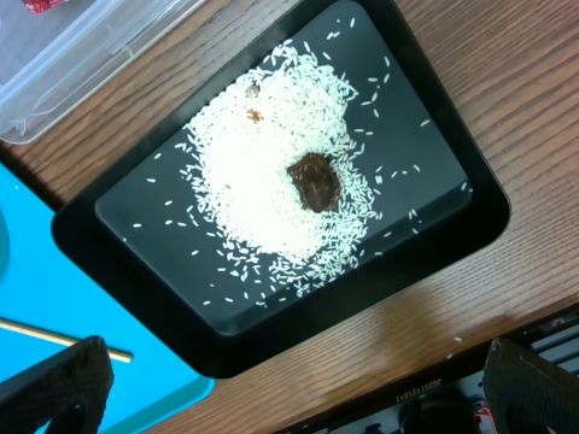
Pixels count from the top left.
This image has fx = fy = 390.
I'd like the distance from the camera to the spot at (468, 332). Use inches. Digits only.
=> 13.3
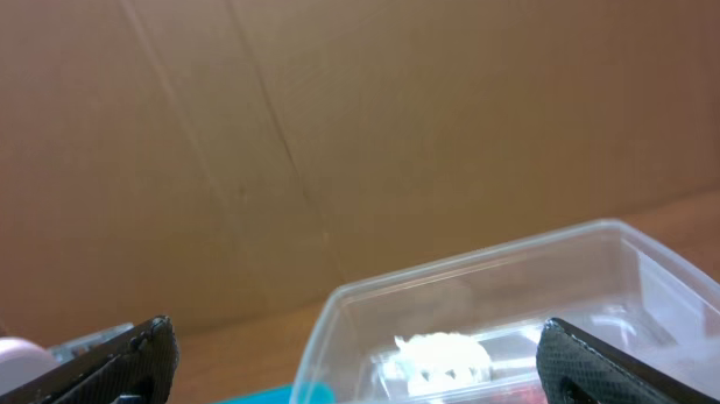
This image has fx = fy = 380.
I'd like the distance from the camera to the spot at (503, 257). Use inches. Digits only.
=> 16.2
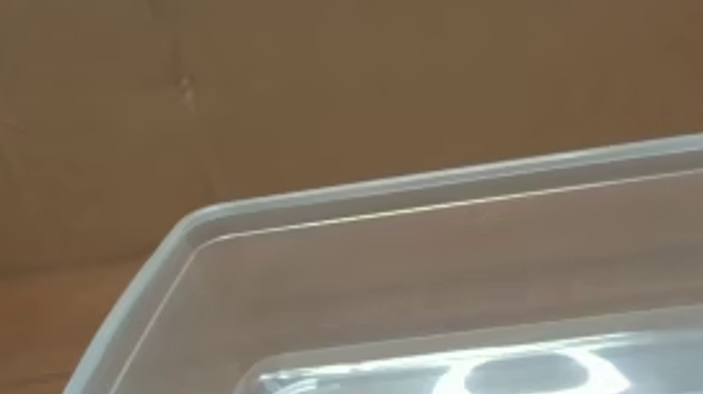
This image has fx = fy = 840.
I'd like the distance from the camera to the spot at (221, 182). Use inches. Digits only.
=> 25.0
